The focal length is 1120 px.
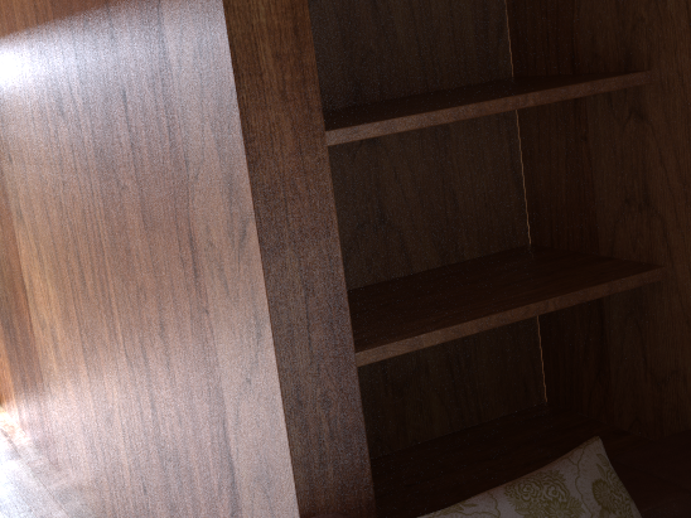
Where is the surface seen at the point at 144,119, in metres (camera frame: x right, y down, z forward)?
(-0.39, -0.27, 2.16)

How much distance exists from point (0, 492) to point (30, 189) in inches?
42.3

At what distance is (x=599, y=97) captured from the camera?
2.27 m

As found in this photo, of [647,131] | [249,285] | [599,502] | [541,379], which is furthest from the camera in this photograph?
[541,379]

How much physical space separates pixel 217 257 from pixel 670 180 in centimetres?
87

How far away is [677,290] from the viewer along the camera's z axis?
2.20m

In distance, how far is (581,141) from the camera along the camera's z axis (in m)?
2.35

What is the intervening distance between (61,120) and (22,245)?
866 millimetres

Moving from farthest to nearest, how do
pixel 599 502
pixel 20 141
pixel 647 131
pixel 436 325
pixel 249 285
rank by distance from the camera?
pixel 20 141 > pixel 647 131 > pixel 436 325 > pixel 249 285 > pixel 599 502

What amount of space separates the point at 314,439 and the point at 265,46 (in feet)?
2.15

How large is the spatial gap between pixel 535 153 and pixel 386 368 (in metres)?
0.58

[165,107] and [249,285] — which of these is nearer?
[249,285]

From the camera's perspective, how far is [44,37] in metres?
2.69

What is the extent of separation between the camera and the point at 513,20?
8.06 feet

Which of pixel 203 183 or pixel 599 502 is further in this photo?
pixel 203 183

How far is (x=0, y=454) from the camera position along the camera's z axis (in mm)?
3960

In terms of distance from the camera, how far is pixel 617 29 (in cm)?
219

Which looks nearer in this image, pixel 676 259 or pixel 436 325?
pixel 436 325

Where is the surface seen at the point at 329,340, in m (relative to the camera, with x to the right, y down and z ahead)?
(-0.03, 0.14, 1.87)

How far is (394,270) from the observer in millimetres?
2410

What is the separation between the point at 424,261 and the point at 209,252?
612 mm

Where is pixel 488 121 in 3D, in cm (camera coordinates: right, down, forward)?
(31, -30, 248)

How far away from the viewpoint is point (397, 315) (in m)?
2.10
